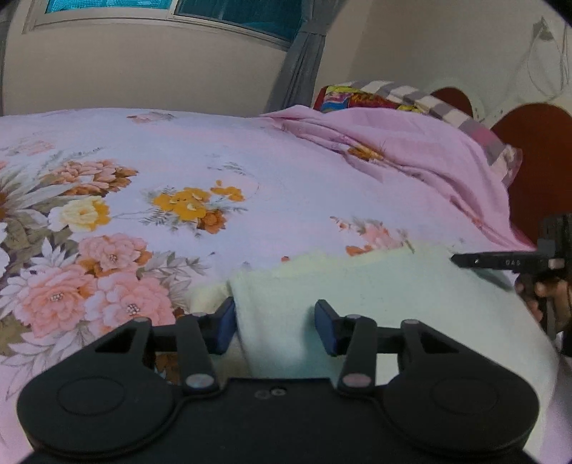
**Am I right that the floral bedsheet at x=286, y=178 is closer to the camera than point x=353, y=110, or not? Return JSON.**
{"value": true}

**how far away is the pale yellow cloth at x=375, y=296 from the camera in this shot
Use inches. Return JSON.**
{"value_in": 7.6}

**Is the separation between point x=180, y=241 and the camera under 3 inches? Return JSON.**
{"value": false}

